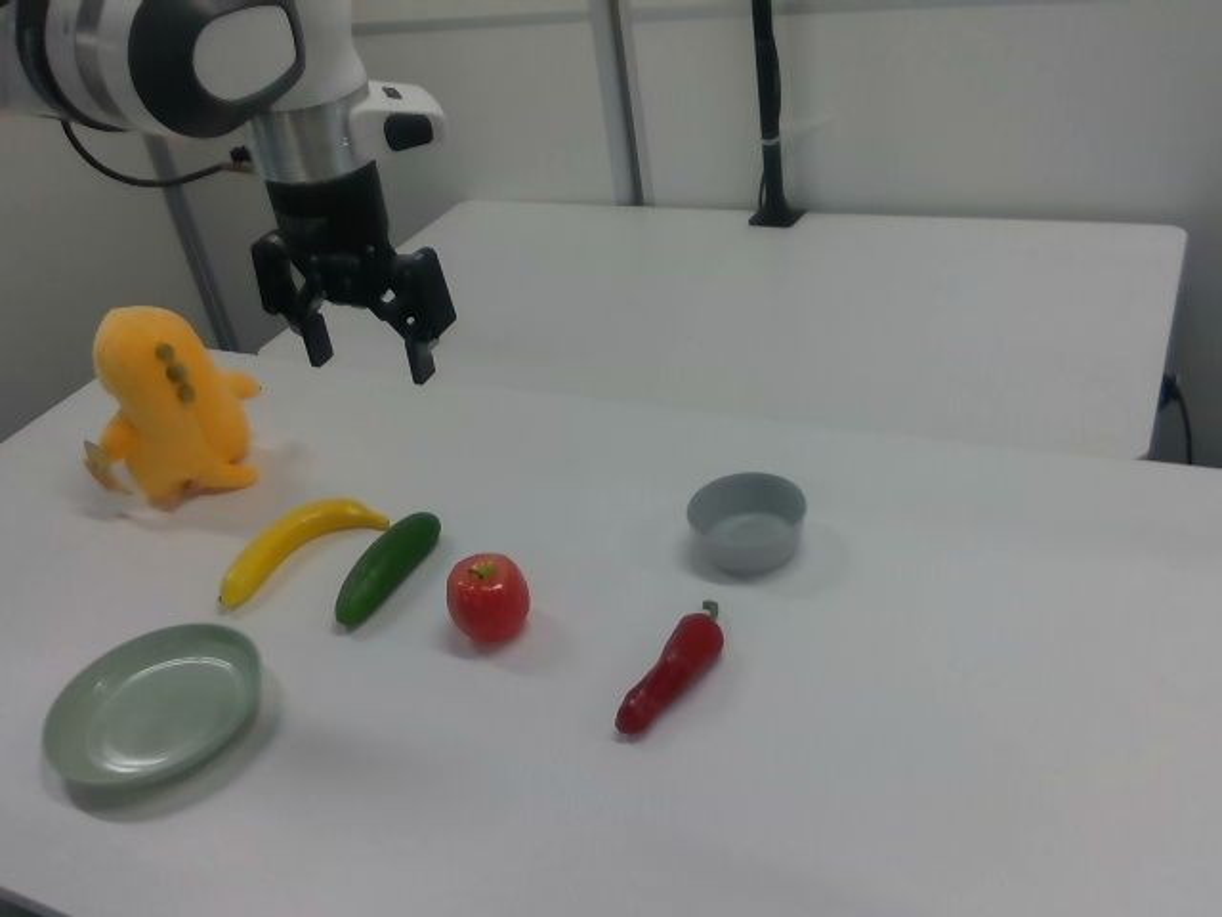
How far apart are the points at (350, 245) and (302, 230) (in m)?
0.033
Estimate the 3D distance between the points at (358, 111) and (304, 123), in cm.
3.6
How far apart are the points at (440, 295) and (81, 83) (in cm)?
26.4
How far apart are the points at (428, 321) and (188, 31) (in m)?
0.257
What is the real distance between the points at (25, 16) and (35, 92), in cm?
4.3
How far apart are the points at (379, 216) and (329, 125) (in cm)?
8.1
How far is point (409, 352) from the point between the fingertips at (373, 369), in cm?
5.5
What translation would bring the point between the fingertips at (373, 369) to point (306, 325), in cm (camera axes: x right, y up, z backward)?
-4.9, 3.2, 1.0
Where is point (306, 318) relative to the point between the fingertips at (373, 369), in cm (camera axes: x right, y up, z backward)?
-4.6, 3.7, 1.9
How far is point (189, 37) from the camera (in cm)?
62.2
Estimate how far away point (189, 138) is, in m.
0.662
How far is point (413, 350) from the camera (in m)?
0.844
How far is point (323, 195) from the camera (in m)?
0.764
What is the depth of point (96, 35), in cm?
62.8
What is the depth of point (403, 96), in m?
0.778
